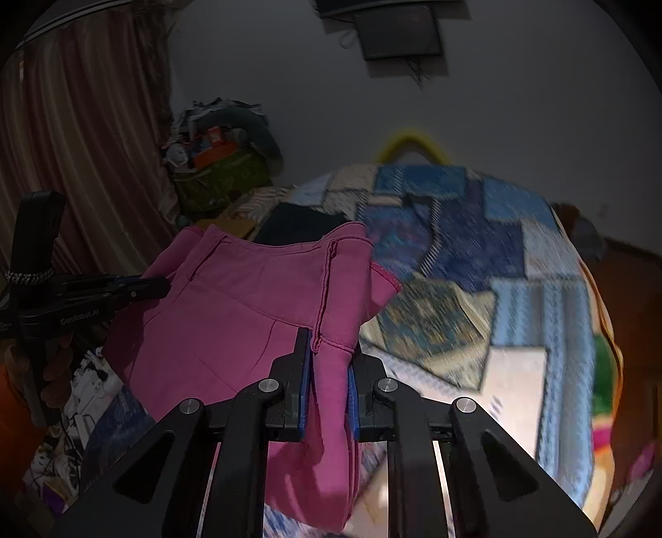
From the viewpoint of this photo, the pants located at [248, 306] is 6.4 inches away.
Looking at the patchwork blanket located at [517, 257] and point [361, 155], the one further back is point [361, 155].
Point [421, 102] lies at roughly 40.2 inches from the camera.
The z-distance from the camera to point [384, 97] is 42.7 inches.
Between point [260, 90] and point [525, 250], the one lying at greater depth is point [260, 90].
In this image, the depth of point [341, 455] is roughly 3.3 inches.
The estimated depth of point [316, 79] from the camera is 45.3 inches.
